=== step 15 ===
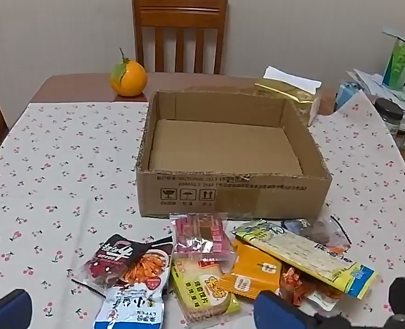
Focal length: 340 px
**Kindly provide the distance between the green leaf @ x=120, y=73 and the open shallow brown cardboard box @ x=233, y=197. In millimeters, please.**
414

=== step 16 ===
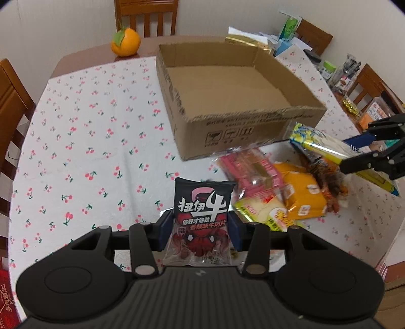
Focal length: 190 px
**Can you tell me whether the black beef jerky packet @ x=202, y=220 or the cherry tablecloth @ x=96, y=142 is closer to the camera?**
black beef jerky packet

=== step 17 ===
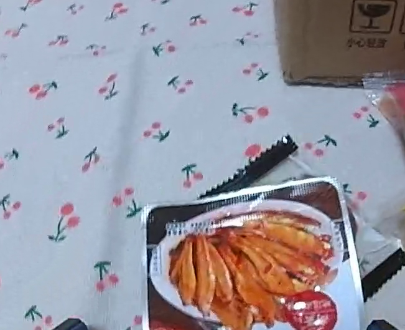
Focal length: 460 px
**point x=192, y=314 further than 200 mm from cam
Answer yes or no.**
No.

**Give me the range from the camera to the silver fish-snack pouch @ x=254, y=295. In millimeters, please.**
157

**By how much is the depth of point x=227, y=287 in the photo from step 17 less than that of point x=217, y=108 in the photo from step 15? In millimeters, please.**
474

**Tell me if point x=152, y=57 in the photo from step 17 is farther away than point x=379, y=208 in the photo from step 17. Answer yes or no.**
Yes.

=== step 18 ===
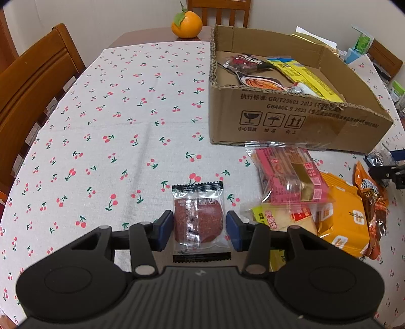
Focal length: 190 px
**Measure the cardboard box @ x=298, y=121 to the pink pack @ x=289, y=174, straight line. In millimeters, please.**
62

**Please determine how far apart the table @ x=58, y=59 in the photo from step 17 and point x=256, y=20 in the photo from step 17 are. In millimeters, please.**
117

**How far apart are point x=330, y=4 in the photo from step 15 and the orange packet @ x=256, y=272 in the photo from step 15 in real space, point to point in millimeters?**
1424

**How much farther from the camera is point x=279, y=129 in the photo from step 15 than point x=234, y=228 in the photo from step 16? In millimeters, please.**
536

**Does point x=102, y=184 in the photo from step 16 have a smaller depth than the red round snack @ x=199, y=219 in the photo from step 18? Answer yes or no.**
No.

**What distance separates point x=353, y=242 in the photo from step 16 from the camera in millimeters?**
221

